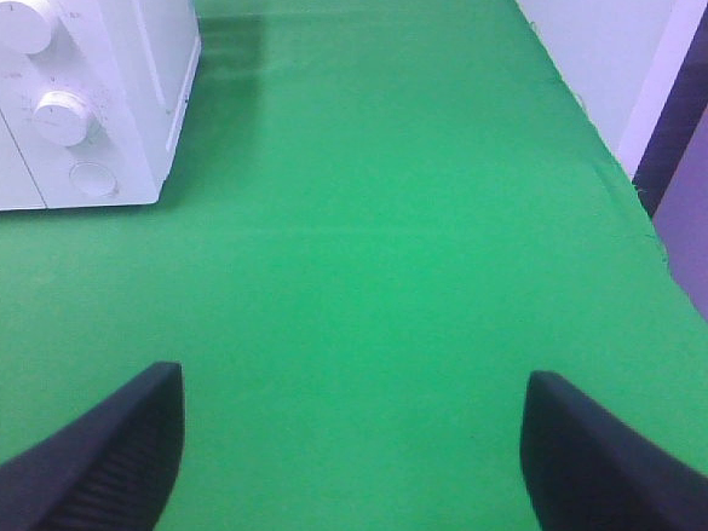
Question: With point 620,466 as zero, what's the depth of point 464,59? Use millimetres. Answer in JSON.
Answer: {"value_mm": 621}

Question: Camera-to-point 652,508 range? Use millimetres. Answer in JSON.
Answer: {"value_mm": 76}

Question: Find the depth of point 288,217. Use millimetres. Answer in JSON.
Answer: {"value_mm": 526}

Question: Check whether the distance from the camera to point 252,177 exceeds 400 mm. Answer in JSON.
Answer: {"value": true}

Question: What's the camera depth reading for point 605,33? Use millimetres. Answer in JSON.
Answer: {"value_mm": 579}

Question: Tell me if point 552,248 is beyond 1000 mm from the camera. Answer in JSON.
Answer: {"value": false}

Question: Could you work out the distance between point 652,508 and point 288,217? Use millimetres. Answer in JSON.
Answer: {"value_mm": 465}

